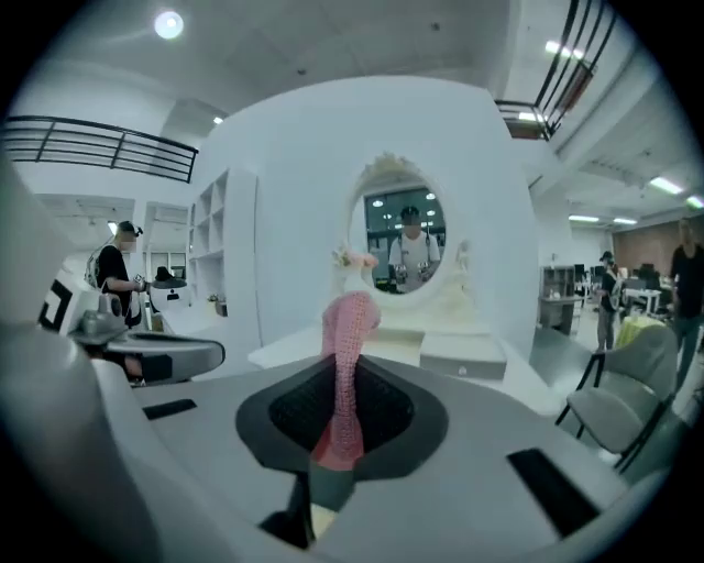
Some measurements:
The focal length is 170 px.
point (231,275) z distance from camera ... 100.8 centimetres
point (279,283) z distance from camera ... 103.0 centimetres
point (397,233) z distance from camera ... 75.5 centimetres
point (373,219) z distance from camera ... 79.6 centimetres
point (253,159) z distance from camera ... 116.0 centimetres
